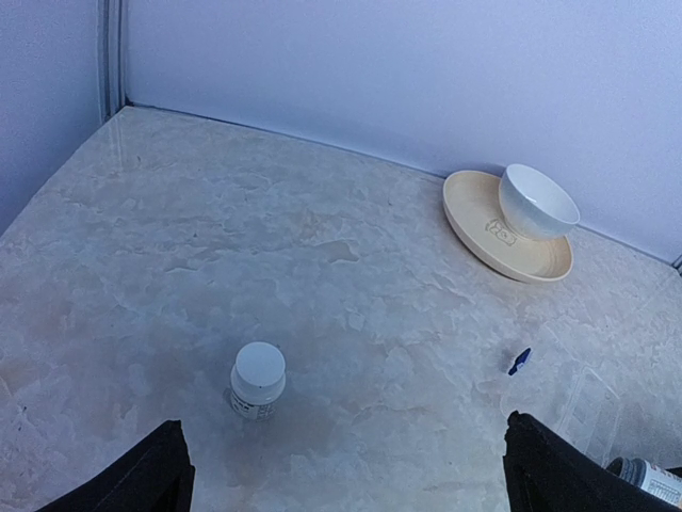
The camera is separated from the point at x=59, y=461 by 17 cm.
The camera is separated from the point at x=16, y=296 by 23 cm.
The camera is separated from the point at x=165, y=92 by 48 cm.
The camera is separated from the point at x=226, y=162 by 41 cm.
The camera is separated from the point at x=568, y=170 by 52 cm.
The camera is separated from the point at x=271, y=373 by 20 cm.
